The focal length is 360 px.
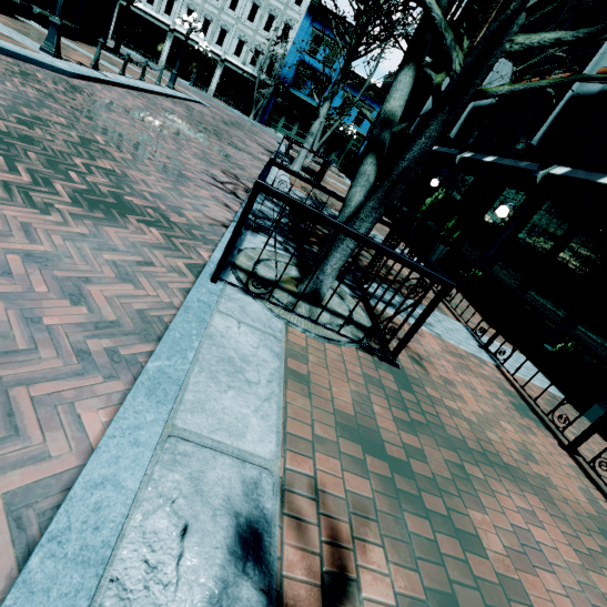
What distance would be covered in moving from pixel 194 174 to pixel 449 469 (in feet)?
20.6

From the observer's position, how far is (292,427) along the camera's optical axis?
90.7 inches

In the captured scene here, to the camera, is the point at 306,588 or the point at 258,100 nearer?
the point at 306,588

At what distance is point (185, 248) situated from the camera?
3914 mm

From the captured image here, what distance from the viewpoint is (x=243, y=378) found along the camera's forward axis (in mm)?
2410

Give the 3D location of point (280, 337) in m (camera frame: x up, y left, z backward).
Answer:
(-0.29, 0.21, -3.08)

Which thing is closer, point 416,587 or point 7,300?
point 416,587

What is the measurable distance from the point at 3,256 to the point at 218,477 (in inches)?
84.4

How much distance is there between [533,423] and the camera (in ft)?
14.6

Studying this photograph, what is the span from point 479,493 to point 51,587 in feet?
8.84

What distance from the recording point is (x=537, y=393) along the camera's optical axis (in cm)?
555

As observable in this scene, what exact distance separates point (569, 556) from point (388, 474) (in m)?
1.52

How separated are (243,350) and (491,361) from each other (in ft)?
14.8

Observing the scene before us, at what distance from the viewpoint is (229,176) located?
800 cm

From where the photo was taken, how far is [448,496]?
2548mm

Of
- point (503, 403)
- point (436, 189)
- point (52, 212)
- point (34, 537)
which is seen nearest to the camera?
point (34, 537)

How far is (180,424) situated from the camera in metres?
1.87

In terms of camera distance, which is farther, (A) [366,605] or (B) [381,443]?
(B) [381,443]

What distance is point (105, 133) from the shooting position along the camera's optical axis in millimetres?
6021

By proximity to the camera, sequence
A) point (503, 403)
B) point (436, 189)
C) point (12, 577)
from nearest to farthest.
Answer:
point (12, 577), point (503, 403), point (436, 189)

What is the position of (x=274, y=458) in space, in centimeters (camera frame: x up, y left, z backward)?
(-85, 16, -201)

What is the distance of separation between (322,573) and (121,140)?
699cm

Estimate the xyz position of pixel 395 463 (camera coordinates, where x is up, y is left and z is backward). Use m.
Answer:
(-1.10, -0.63, -2.55)
